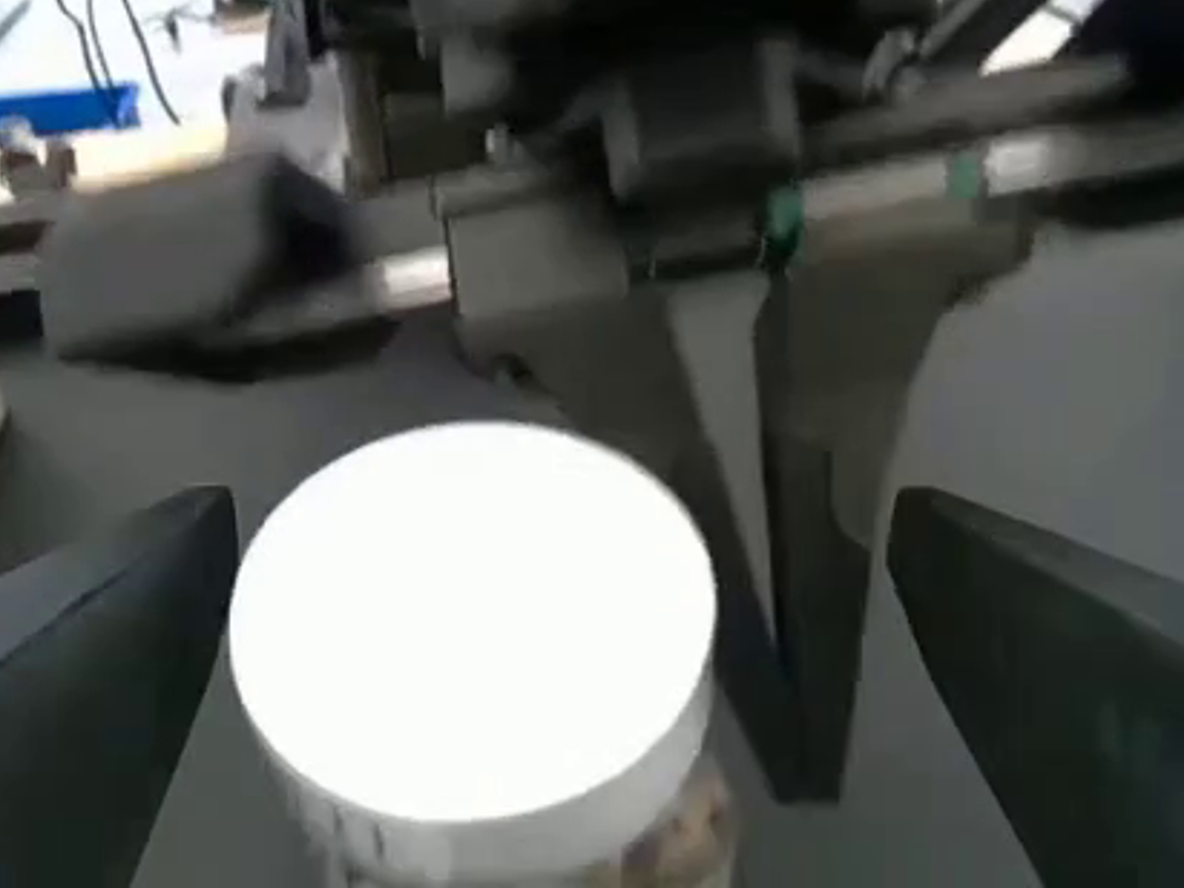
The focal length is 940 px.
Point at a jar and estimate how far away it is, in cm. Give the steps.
Position in the image: (472, 607)
Endpoints: (228, 655), (711, 655)
Apparent size = 711 - 228 = 483 px
True size ~ 4.2 cm
Distance from the camera = focal length * true size / apparent size = 940 * 4.2 / 483 = 8.2 cm
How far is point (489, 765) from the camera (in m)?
0.074
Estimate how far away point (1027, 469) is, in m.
0.233
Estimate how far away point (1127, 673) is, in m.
0.072
